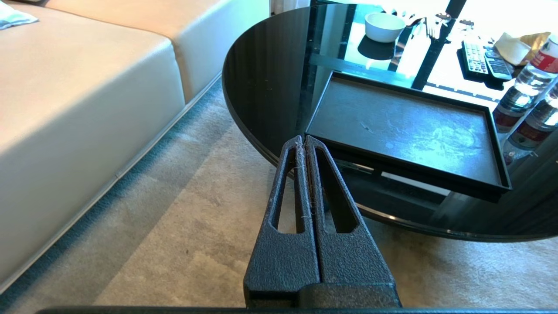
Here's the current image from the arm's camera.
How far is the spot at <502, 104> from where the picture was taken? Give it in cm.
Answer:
66.1 centimetres
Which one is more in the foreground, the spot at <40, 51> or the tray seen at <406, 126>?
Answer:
The tray seen at <406, 126>
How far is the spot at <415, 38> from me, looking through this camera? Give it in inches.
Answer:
34.8 inches
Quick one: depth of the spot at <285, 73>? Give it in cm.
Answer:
69.4 centimetres
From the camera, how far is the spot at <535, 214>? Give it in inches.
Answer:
17.6 inches
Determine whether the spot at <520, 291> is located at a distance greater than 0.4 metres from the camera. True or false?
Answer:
True
